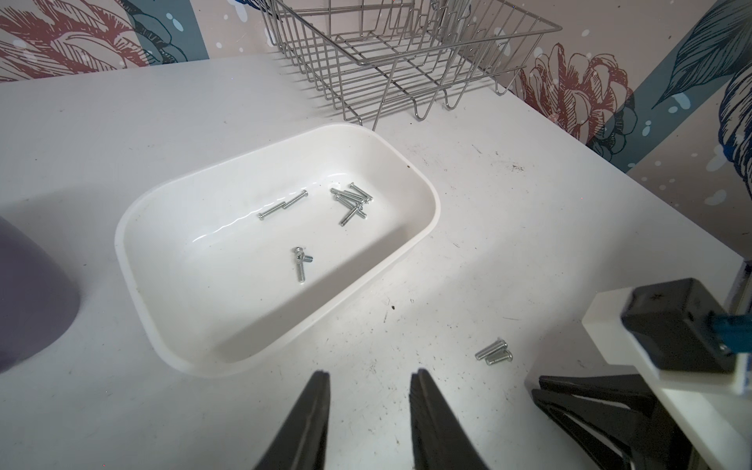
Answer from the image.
> How far do the fingertips need to slide left or right to match up with the screw at x=502, y=356?
A: 12.3 centimeters to the right
B: 12.3 centimeters to the left
A: 12.3 centimeters to the right
> Tell me the along-axis distance from the gripper's tips to the screw at x=502, y=356.
A: 6.1 centimeters
B: 10.7 centimeters
B: 10.7 centimeters
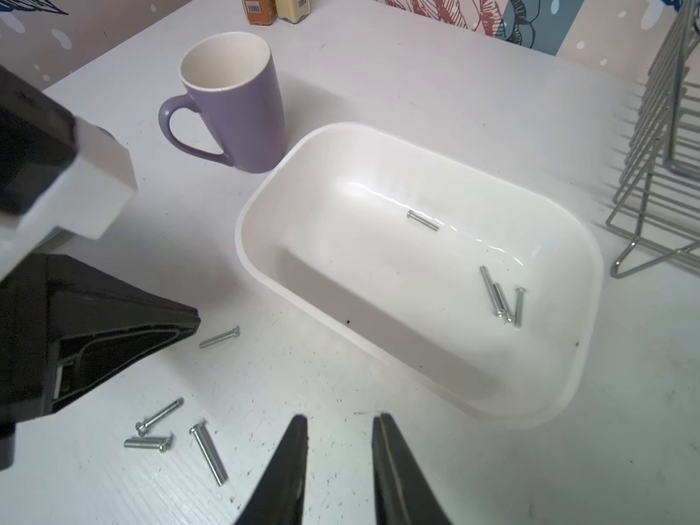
> How far do the fingertips need to slide left or right to match up with the purple mug?
A: 11.0 centimeters to the left
B: 11.0 centimeters to the right
A: 11.0 centimeters to the left
> Tell me the along-axis distance from the gripper's tips to the screw at x=143, y=425.
A: 8.3 centimeters
B: 4.8 centimeters
C: 2.8 centimeters
D: 1.7 centimeters
A: 8.3 centimeters
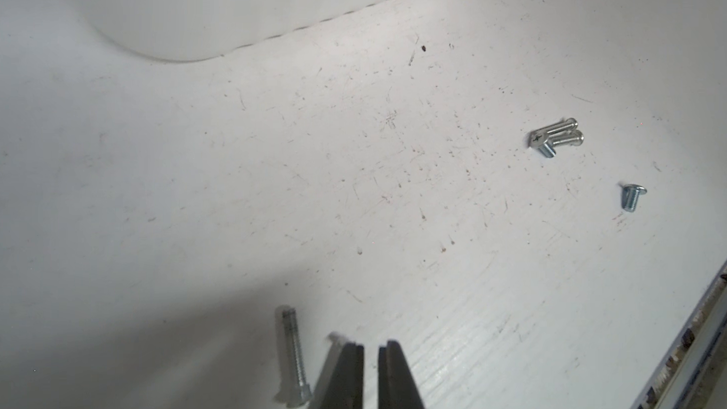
> How far do the fingertips need to slide left or right to match up with the screw at x=300, y=396?
A: 2.7 centimeters to the right
B: 2.7 centimeters to the left
B: 2.7 centimeters to the left
> Tell me the along-axis distance from the gripper's tips to the screw at x=300, y=396.
1.4 centimeters.
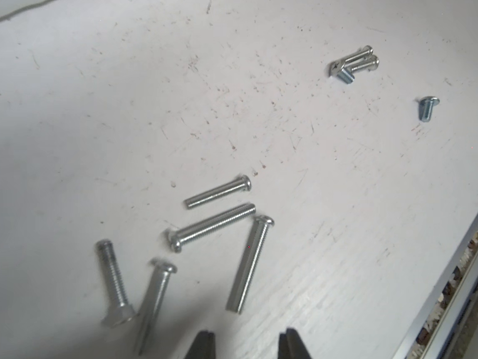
> How far do the fingertips need to slide left or right to match up with the long screw at x=263, y=222?
0.7 centimeters to the right.
> Tell me the along-axis distance from the gripper's tips to the long screw at x=263, y=222.
A: 5.6 centimeters
B: 21.5 centimeters
C: 42.3 centimeters
D: 11.0 centimeters
A: 5.6 centimeters
